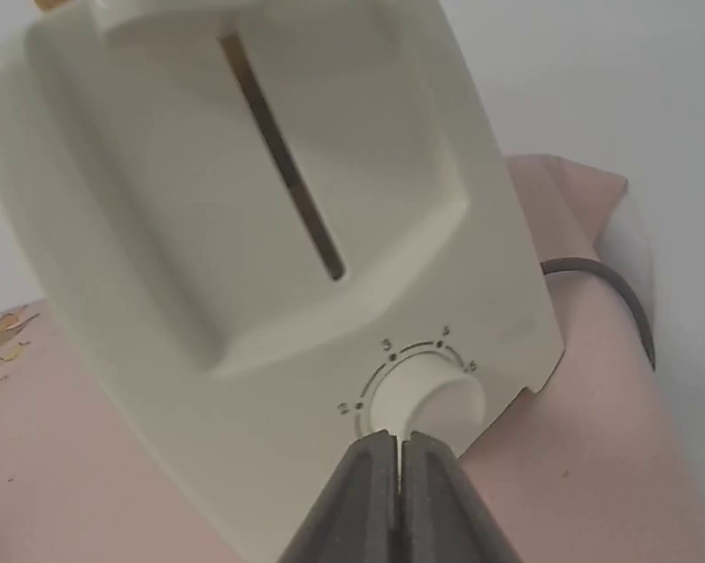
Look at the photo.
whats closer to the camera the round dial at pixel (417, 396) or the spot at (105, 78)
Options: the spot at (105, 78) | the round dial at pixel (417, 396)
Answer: the spot at (105, 78)
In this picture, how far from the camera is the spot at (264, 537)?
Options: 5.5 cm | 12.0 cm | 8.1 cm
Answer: 12.0 cm
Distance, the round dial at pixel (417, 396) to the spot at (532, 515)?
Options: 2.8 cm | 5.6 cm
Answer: 5.6 cm
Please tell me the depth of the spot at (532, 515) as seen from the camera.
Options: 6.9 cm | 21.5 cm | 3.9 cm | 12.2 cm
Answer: 12.2 cm
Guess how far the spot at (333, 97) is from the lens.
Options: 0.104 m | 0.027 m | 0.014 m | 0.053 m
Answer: 0.104 m
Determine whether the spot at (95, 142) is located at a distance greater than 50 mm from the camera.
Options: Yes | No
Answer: Yes
